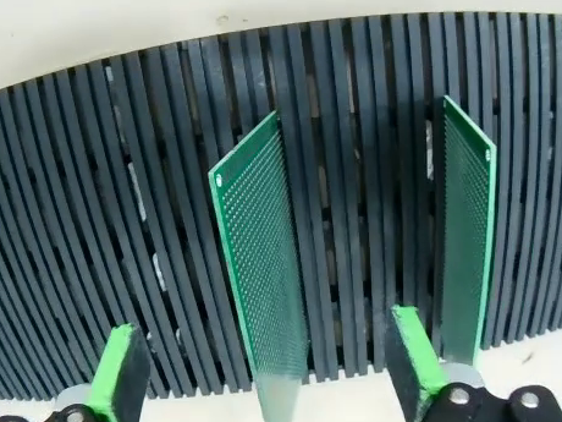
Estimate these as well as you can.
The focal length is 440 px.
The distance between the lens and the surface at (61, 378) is 22.2 cm.
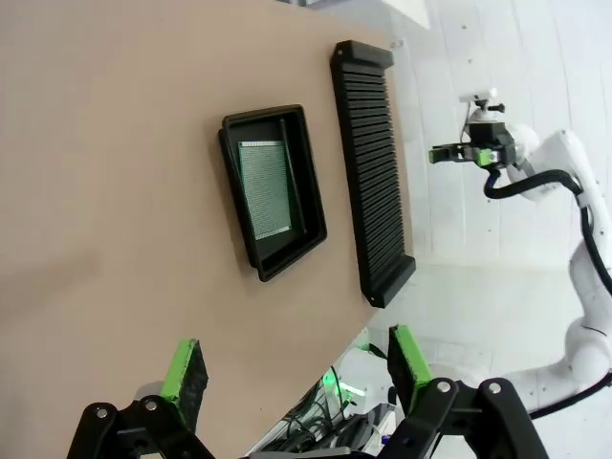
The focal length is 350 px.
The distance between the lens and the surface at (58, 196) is 22.6 cm.
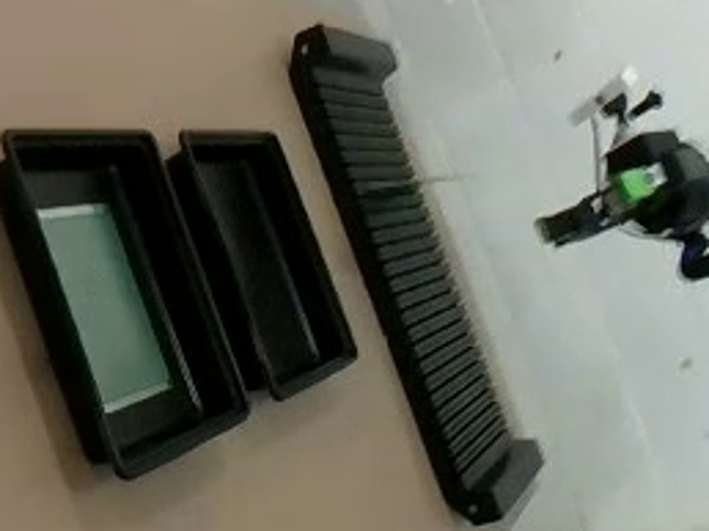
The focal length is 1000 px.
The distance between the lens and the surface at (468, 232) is 209.8 cm.
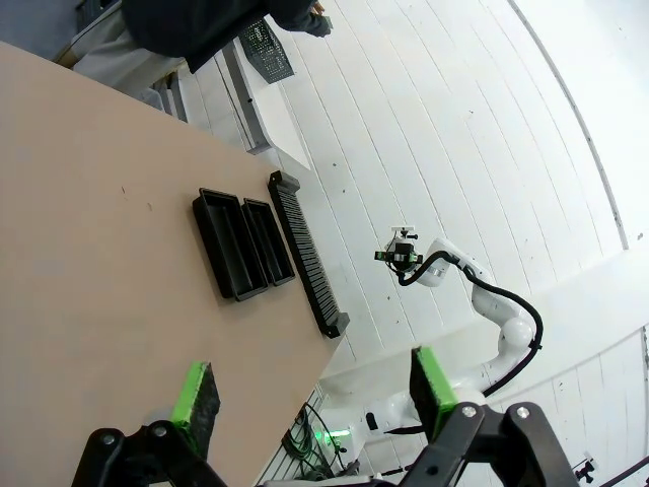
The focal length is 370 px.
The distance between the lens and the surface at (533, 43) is 183.5 cm.
